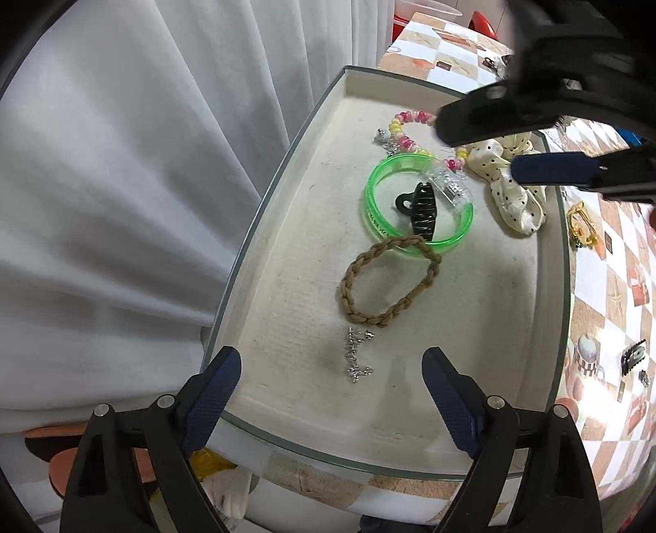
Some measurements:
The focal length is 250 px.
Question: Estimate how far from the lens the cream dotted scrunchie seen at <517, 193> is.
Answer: 14.3 cm

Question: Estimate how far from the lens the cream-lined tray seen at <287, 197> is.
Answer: 16.7 cm

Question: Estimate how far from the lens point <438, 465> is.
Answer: 11.3 cm

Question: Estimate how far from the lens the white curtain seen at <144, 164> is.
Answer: 28.2 cm

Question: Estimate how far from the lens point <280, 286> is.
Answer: 16.2 cm

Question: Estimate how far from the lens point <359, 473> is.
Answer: 12.9 cm

